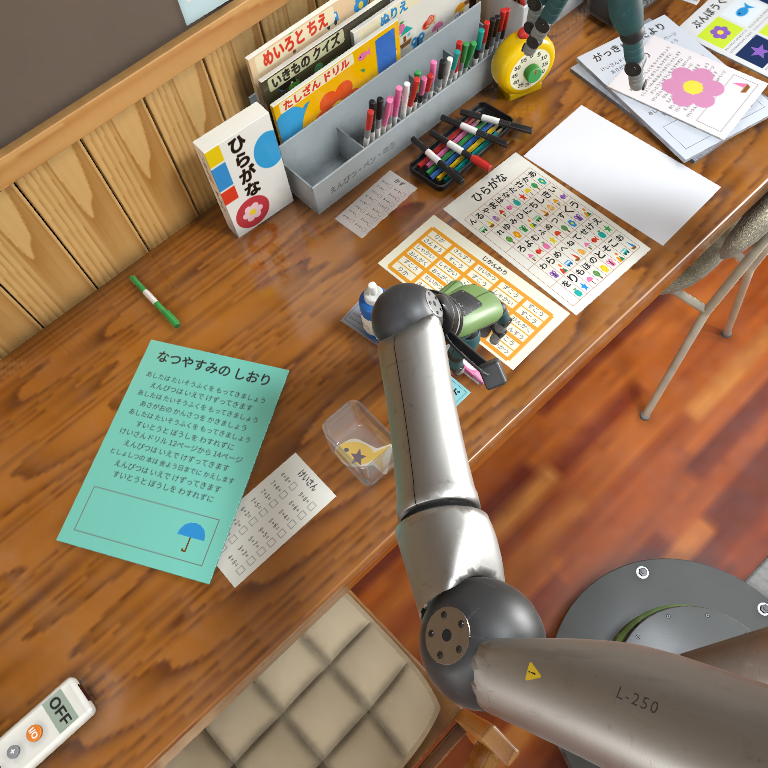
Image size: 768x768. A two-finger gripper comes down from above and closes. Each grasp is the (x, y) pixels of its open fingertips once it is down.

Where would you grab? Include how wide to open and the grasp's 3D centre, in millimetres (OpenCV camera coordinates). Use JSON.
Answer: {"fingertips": [[411, 187], [450, 160]], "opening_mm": 84, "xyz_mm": [76, -340, 1144]}

